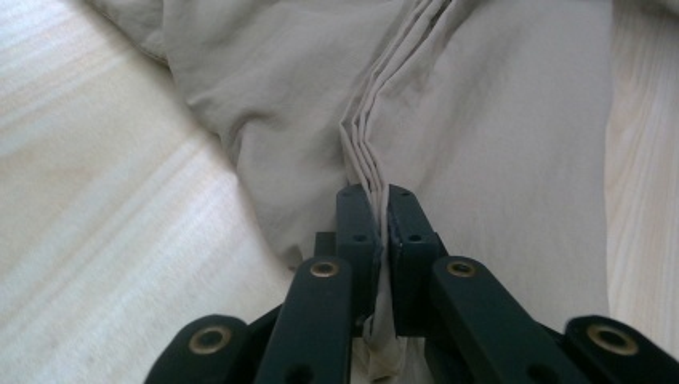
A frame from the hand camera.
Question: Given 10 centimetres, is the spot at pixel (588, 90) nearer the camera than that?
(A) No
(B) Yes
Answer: (A)

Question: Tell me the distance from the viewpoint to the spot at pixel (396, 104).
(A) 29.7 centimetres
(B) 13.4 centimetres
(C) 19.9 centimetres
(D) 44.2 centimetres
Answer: (B)

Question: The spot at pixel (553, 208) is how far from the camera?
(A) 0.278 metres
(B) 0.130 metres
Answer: (B)

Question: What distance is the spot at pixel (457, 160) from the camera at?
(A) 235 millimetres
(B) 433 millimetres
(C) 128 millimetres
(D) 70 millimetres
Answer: (C)

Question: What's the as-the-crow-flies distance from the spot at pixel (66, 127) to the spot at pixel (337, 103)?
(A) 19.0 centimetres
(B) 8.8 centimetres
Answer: (B)

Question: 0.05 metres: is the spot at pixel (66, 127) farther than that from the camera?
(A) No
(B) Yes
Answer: (B)

